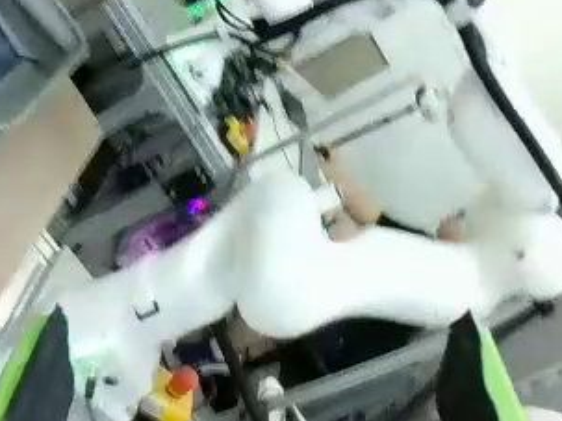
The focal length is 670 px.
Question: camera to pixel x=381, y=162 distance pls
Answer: approx. 12.1 feet

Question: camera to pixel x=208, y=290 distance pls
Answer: approx. 2.7 feet

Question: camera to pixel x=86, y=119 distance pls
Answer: approx. 3.0 feet

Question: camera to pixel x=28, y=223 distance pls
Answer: approx. 2.3 feet

